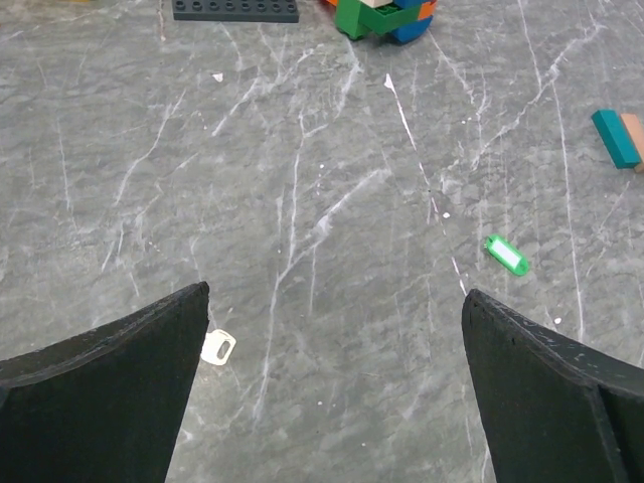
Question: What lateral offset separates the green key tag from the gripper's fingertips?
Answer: Right: 0.145 meters

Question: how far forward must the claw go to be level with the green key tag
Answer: 0.179 meters

